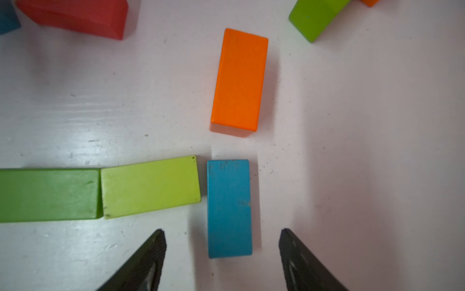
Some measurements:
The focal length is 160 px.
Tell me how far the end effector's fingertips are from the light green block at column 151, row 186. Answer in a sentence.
The distance from the fingertips to the light green block at column 151, row 186 is 5.5 cm.
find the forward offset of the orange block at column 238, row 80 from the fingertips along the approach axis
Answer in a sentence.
Along the tool axis, the orange block at column 238, row 80 sits beyond the tool tip by 4.5 cm.
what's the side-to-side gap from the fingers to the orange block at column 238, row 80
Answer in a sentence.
The off-center distance of the orange block at column 238, row 80 from the gripper centerline is 0.8 cm to the right.
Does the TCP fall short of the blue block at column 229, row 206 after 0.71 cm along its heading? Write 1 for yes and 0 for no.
1
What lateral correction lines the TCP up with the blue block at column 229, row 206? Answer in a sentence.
The lateral offset of the blue block at column 229, row 206 from the gripper fingertips is 0.2 cm to the right.
